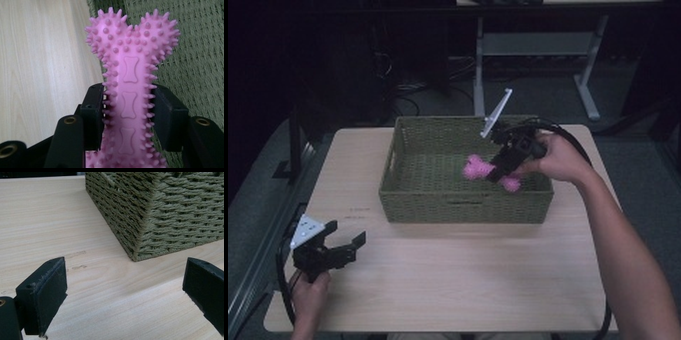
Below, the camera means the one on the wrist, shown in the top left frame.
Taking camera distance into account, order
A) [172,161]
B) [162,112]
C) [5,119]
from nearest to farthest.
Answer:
1. [162,112]
2. [172,161]
3. [5,119]

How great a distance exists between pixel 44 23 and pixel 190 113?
12.52 inches

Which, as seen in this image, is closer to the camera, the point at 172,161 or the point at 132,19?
the point at 172,161

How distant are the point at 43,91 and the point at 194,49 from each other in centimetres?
28.3

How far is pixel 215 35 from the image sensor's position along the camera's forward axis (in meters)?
0.27

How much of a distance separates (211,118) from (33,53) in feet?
1.12

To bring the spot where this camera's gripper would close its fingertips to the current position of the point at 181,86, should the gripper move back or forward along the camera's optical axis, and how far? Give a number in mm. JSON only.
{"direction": "forward", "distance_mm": 151}

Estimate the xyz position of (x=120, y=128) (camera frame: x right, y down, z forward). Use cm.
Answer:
(0.4, 2.2, 7.5)

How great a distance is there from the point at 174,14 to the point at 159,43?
0.808ft

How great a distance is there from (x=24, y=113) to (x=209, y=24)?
14.76 inches

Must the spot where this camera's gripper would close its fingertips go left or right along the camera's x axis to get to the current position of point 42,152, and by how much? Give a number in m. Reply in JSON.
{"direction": "left", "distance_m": 0.036}

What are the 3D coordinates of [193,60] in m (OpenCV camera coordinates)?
(0.144, -0.041, 0.268)

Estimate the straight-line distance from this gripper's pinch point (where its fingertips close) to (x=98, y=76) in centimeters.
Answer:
17.0

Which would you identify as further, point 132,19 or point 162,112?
point 132,19

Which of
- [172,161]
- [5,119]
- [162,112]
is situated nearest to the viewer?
[162,112]

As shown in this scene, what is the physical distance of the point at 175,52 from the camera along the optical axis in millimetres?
272

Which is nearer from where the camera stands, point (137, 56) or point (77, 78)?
point (137, 56)

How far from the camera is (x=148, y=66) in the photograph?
78mm

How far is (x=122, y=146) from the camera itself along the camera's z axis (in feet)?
0.24

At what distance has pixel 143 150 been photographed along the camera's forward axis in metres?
0.07

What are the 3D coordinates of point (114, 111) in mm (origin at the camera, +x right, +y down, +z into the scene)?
(1, 14, 76)

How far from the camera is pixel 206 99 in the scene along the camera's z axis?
259 mm

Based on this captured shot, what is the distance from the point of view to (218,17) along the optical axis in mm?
275

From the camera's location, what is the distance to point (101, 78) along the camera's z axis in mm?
276

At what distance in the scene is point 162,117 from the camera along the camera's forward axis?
7.3 centimetres

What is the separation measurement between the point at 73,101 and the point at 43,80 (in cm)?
7.1

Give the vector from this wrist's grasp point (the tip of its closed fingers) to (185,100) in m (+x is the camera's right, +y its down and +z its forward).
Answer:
(0.117, 0.022, 0.147)
